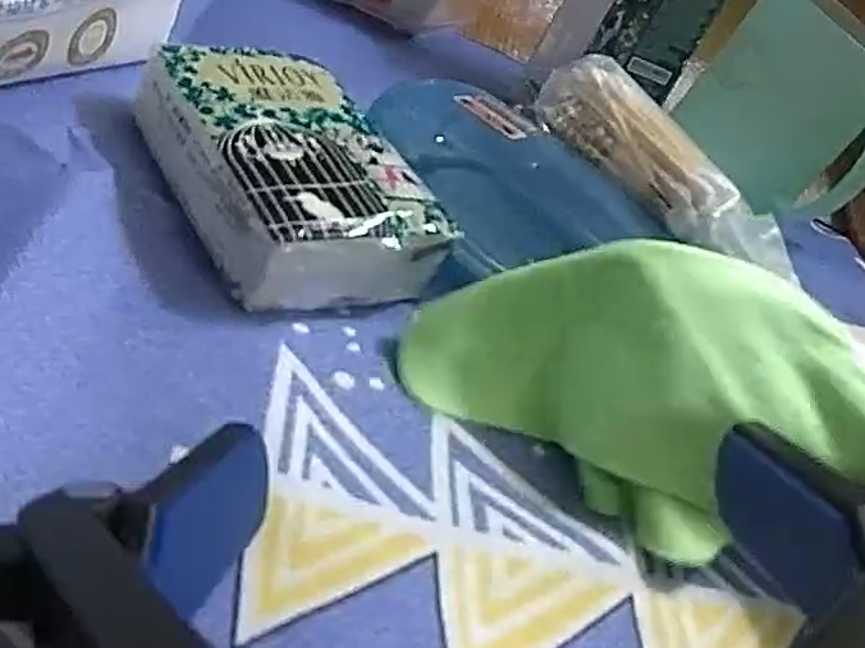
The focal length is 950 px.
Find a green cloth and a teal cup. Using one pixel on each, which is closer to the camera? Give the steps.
Green cloth: pixel (627, 353), depth ≈ 19.7 cm
Teal cup: pixel (799, 82), depth ≈ 39.9 cm
Compare the depths: 19.7 < 39.9
Closer to the camera: green cloth
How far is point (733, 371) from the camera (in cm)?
19.5
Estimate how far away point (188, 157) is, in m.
0.206
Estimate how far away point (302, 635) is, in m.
0.138
